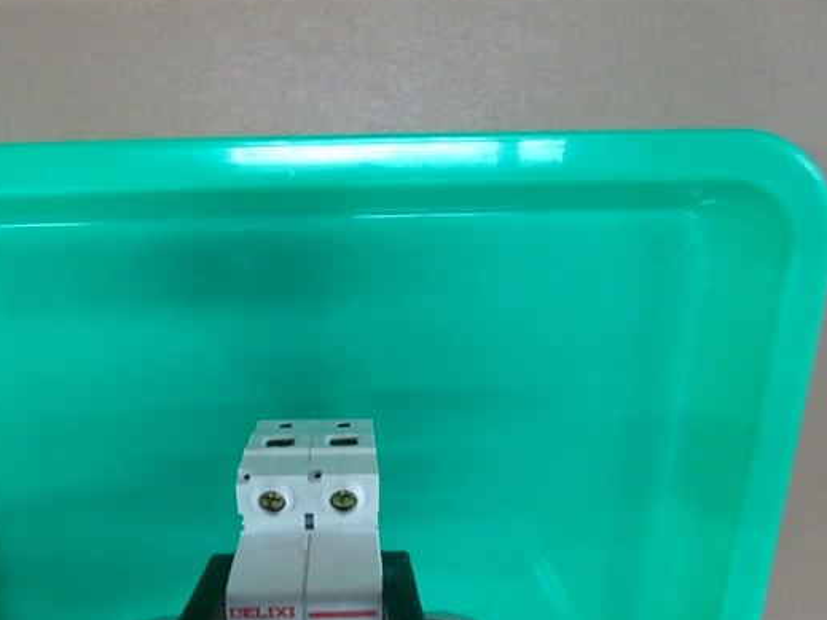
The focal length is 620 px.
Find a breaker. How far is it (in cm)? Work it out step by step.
Position in the image: (305, 609)
Endpoints: (230, 580), (381, 580)
Size in pixels = 381 - 230 = 151 px
Physical size: about 3.5 cm
Depth = focal length * physical size / size in pixels = 620 * 3.5 / 151 = 14.4 cm
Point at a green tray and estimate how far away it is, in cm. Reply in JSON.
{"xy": [566, 319], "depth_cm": 22.0}
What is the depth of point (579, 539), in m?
0.247
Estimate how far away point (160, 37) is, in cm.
19.1
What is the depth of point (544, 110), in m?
0.200
